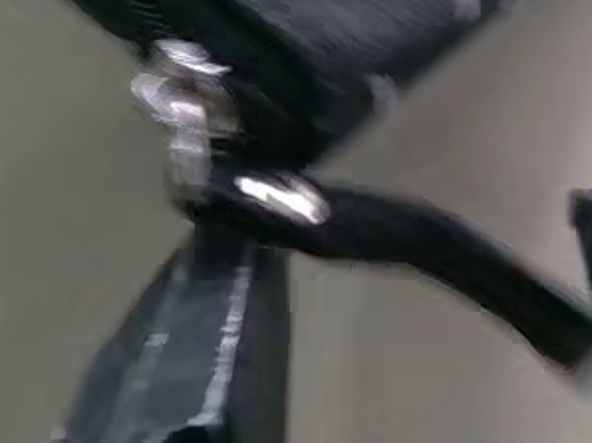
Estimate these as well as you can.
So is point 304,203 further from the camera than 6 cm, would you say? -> Yes
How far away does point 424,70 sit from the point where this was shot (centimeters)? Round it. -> It's about 9 cm away.
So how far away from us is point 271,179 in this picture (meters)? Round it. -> Somewhere near 0.08 m.
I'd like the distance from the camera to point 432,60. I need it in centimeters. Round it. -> Approximately 9 cm.
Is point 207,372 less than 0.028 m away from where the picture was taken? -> No
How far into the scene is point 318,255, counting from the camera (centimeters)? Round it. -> Looks like 8 cm.
